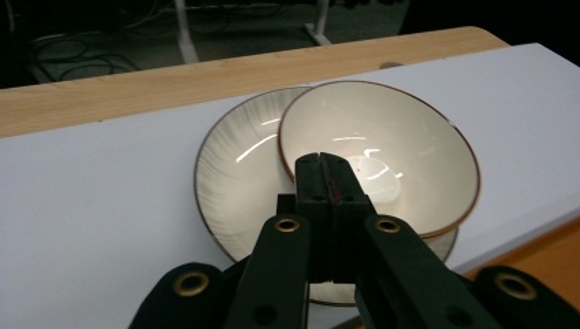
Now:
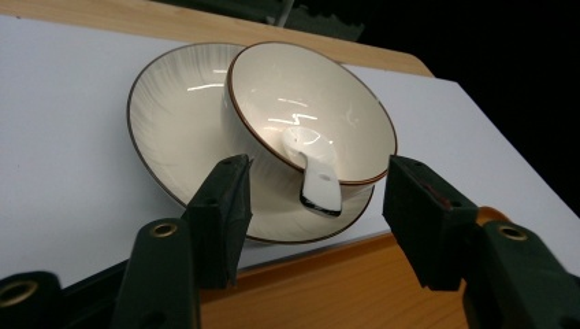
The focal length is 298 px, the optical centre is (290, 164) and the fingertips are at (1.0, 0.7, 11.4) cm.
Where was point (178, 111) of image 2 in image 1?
[240, 172]
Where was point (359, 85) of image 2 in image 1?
[424, 108]
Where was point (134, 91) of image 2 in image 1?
[198, 170]
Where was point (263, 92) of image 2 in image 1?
[317, 137]
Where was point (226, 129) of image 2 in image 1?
[284, 181]
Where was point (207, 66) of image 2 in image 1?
[258, 119]
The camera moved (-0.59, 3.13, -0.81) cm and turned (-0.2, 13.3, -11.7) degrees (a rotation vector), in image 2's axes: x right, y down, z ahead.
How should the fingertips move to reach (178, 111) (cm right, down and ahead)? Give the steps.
Same point in image 1: (240, 172)
Lens distortion: small
Without the rotation = (240, 172) rotated by (0.2, -13.3, 11.7) degrees = (165, 153)
Shift in y = 153 - 111 = 42 px
Pixels from centre = 153 - 164 = -11 px
Depth = (focal length × move down - pixels from centre × move ahead) / shift = (298 × 3.13 - (-11) × (-0.81)) / 42 = (932.74 - 8.91) / 42 = 923.83 / 42 = 22.0 cm
Right of the camera = (x - centre x) × depth / focal length = (178 - 290) × 22.0 / 298 = -8.3 cm
Down from the camera = (y - centre y) × depth / focal length = (111 - 164) × 22.0 / 298 = -3.9 cm
From the fingertips = (right, down, depth) - fingertips = (-8.3, -3.9, 22.0) - (1.0, 0.7, 11.4) = (-9.3, -4.6, 10.6) cm
Between the fingers? no
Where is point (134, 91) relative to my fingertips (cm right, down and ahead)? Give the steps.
Same point in image 1: (198, 170)
Lens distortion: small
Without the rotation = (198, 170) rotated by (0.2, -13.3, 11.7) degrees = (116, 141)
Shift in y = 141 - 91 = 50 px
Pixels from centre = 141 - 164 = -23 px
Depth = (focal length × move down - pixels from centre × move ahead) / shift = (298 × 3.13 - (-23) × (-0.81)) / 50 = (932.74 - 18.63) / 50 = 914.11 / 50 = 18.3 cm
Right of the camera = (x - centre x) × depth / focal length = (134 - 290) × 18.3 / 298 = -9.6 cm
Down from the camera = (y - centre y) × depth / focal length = (91 - 164) × 18.3 / 298 = -4.5 cm
From the fingertips = (right, down, depth) - fingertips = (-9.6, -4.5, 18.3) - (1.0, 0.7, 11.4) = (-10.6, -5.2, 6.9) cm
Between the fingers? no
